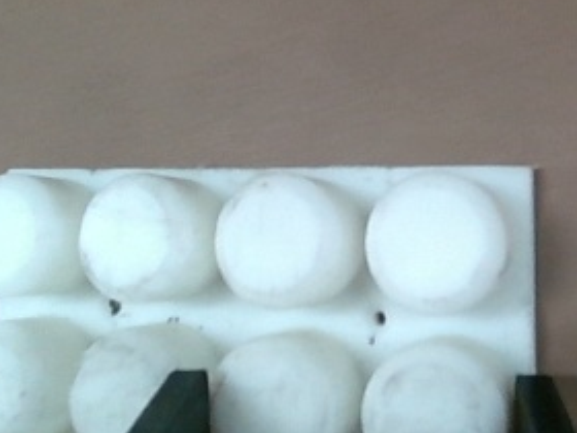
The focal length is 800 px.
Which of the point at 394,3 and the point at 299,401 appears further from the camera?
the point at 394,3

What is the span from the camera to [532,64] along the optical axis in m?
0.164

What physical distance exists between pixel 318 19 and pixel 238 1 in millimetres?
22

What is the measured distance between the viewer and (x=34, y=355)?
18.1 centimetres

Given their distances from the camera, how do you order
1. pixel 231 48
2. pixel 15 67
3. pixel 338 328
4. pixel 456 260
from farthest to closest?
pixel 15 67 → pixel 231 48 → pixel 338 328 → pixel 456 260

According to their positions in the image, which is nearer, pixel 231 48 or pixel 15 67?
pixel 231 48

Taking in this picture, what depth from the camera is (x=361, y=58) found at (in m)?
0.180

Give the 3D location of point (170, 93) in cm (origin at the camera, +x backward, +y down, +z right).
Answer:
(-20.0, -3.0, -2.8)

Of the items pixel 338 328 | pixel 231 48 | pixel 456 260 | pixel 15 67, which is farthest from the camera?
pixel 15 67

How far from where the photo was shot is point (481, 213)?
0.147 m

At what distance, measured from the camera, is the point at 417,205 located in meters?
0.151

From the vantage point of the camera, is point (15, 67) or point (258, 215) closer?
point (258, 215)

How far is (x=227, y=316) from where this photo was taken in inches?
6.95

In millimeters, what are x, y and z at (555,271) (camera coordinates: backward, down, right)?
(-161, 11, 55)

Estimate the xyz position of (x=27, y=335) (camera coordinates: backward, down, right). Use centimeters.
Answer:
(-18.3, 2.4, -5.4)

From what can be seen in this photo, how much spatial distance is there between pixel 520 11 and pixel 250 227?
0.074 meters

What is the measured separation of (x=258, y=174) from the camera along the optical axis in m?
0.183

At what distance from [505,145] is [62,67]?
116mm

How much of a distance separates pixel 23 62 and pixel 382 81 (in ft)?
0.324

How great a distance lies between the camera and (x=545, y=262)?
0.530ft

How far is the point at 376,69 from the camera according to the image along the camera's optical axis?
179mm

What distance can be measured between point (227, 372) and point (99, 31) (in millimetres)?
97
